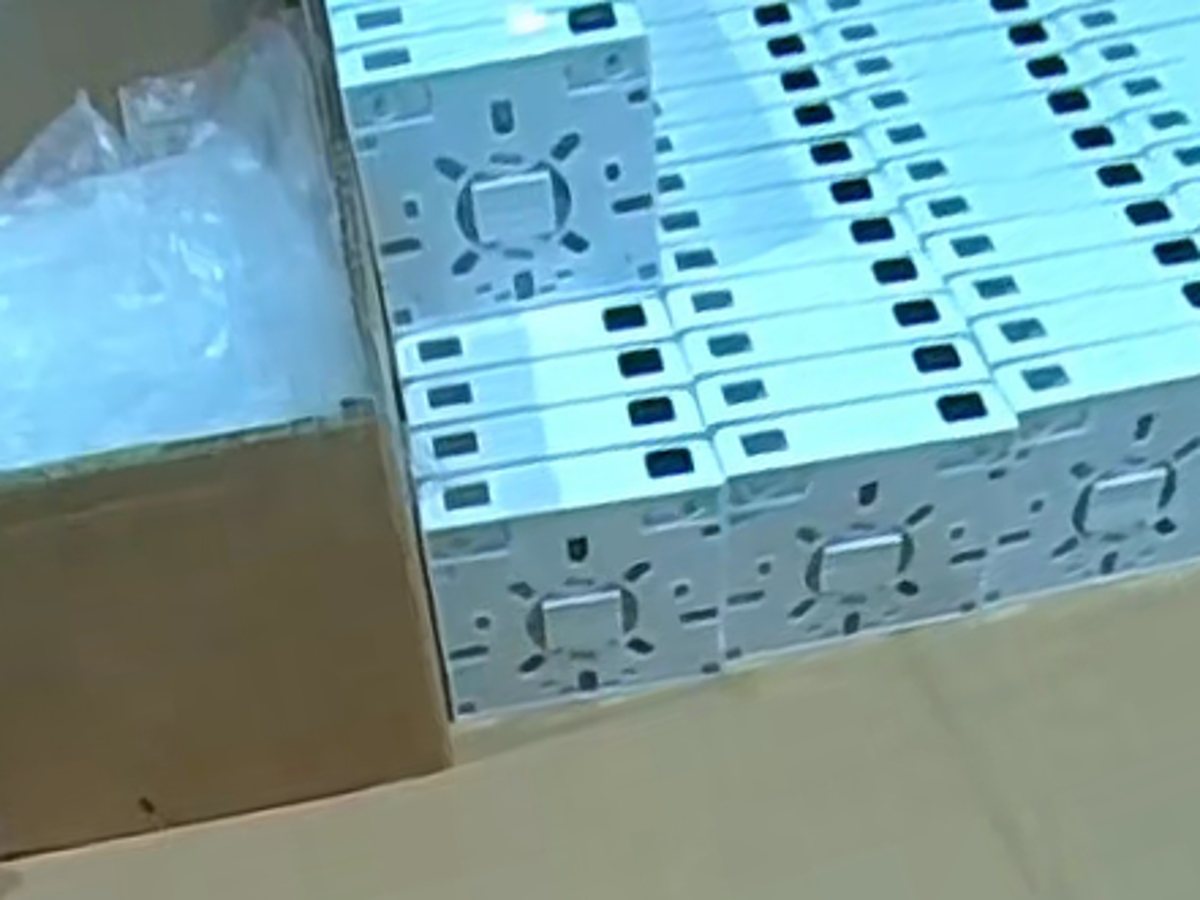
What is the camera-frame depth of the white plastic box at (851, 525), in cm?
49.6
